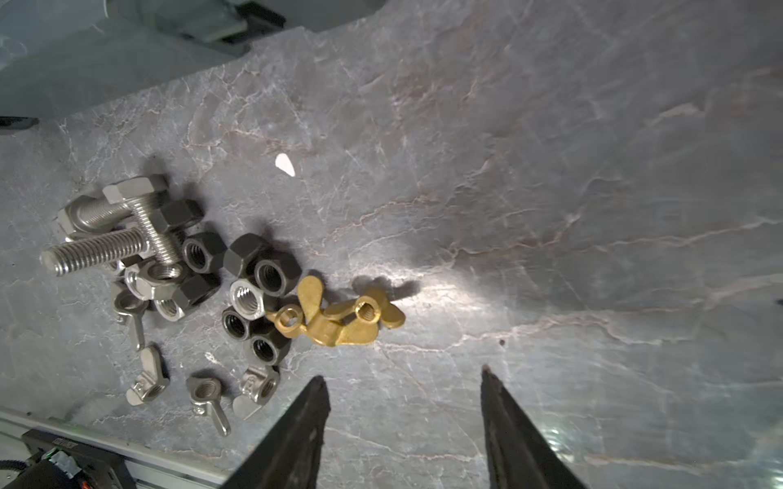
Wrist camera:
If the silver screws located at (106,250) slides left in the image, does the sideways gap between it and the brass wing nuts located at (335,317) get smaller?
[A] yes
[B] no
-> B
If a sheet slid horizontally across the camera's lens and covered the silver screws located at (106,250) before the brass wing nuts located at (335,317), which side did it come in from, left or right?
[A] right
[B] left
-> B
